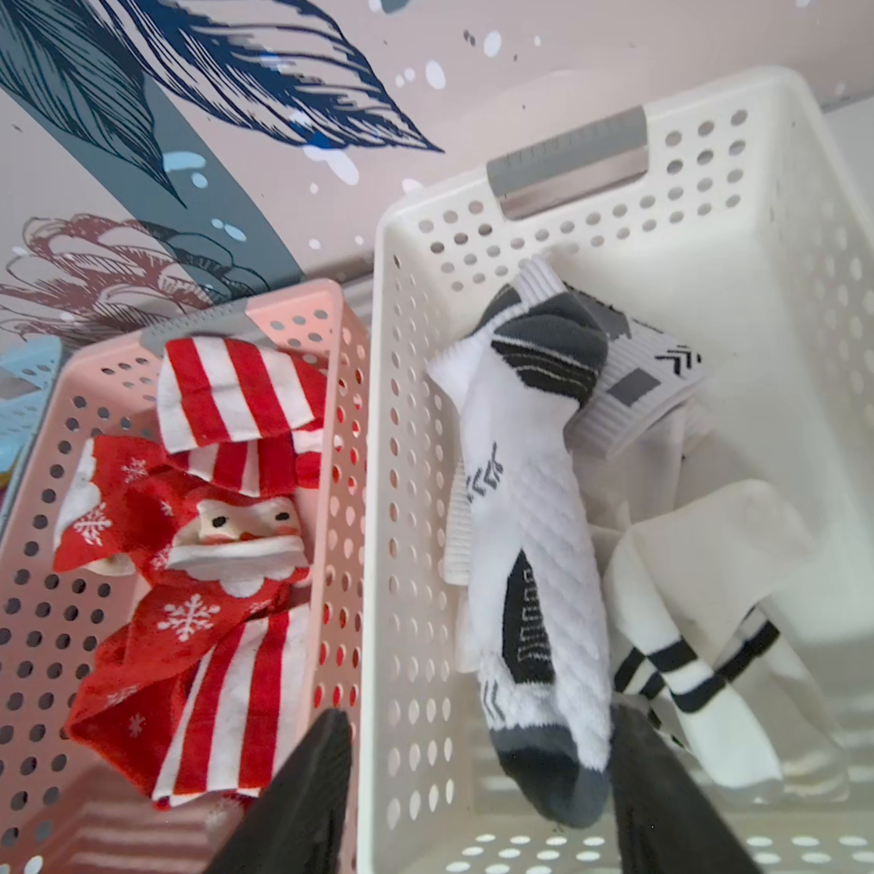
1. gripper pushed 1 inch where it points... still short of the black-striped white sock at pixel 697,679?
Yes.
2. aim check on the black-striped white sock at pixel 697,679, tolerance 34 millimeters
No.
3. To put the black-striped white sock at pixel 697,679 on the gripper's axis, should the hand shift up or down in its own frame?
Down.
